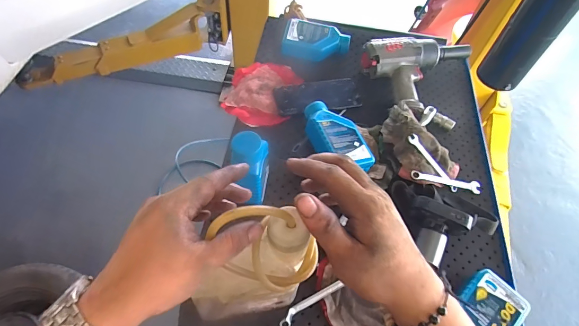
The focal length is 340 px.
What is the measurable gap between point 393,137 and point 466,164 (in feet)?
0.48

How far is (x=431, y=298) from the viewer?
0.26 meters

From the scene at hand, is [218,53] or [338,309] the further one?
[218,53]

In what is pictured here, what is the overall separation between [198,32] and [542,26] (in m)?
1.35

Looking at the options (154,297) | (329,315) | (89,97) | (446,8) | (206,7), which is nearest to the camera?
(154,297)

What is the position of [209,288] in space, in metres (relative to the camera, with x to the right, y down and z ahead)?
(-0.087, 0.135, 0.368)

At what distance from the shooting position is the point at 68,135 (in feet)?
5.48

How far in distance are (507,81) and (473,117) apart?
35.30 inches

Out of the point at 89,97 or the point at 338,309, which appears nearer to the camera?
the point at 338,309

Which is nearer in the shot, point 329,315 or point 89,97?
point 329,315

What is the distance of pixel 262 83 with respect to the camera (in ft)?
2.26

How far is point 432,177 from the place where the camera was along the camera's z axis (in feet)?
1.86

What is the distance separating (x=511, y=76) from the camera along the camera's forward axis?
1.36 m

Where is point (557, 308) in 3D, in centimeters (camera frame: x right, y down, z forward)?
(110.9, 60.0, 141.2)

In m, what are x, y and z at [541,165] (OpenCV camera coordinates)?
(1.345, 0.016, 1.820)

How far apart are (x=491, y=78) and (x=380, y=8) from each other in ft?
2.21

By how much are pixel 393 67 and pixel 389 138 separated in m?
0.17

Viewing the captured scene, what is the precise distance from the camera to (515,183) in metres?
1.78

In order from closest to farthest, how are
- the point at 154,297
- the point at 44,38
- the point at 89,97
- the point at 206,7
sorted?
the point at 154,297 < the point at 44,38 < the point at 206,7 < the point at 89,97

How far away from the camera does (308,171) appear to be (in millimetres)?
291

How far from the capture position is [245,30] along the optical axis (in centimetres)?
159.2

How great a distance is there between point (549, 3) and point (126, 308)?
4.819 feet

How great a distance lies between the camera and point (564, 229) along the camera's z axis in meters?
1.60
